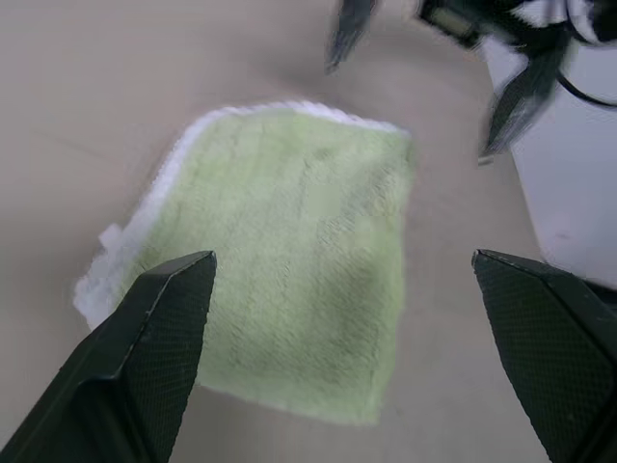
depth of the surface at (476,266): 9.9 cm
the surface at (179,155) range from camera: 20.8 cm
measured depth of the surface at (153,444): 6.4 cm
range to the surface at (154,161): 20.7 cm
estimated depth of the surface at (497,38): 18.1 cm
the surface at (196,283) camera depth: 8.9 cm
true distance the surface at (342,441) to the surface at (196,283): 10.3 cm
